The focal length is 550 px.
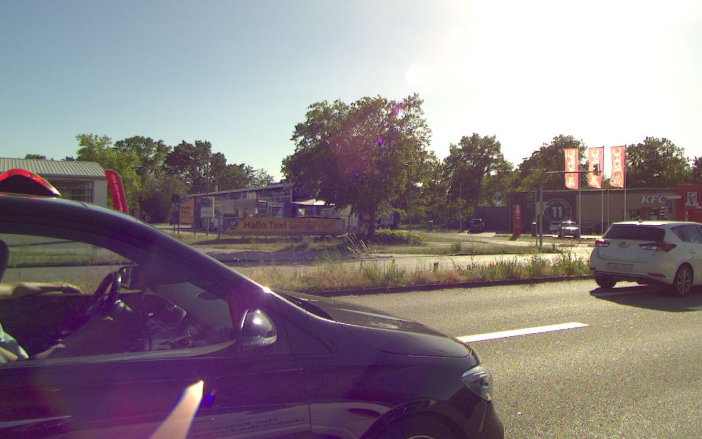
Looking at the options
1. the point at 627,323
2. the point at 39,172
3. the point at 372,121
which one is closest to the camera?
the point at 627,323

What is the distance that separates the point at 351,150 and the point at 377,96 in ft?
10.4

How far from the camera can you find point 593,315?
839 centimetres

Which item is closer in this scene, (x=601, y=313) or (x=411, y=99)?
(x=601, y=313)

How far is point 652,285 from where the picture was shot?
12.1m

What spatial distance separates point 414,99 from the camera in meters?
31.2

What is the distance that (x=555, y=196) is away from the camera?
3008 inches

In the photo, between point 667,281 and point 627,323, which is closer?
point 627,323

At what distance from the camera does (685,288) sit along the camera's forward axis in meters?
11.7

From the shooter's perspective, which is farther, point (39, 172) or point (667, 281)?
point (39, 172)

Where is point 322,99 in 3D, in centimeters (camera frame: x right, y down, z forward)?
(-159, -628, 2999)

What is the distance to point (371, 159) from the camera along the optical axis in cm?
3051

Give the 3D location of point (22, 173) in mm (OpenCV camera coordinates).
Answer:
(-29955, -4066, 49040)

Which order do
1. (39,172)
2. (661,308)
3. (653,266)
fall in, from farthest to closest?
(39,172), (653,266), (661,308)

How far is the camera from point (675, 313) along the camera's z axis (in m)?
8.72

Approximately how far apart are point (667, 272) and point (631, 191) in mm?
70154

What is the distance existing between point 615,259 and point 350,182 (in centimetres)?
2041

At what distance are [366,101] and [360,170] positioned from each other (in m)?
4.12

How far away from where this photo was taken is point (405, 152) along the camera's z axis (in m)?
31.1

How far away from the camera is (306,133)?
3399 centimetres

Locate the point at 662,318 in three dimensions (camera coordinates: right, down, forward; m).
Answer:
(4.49, 1.37, 8.22)

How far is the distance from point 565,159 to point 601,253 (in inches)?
1907

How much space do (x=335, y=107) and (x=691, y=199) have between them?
59.4 metres
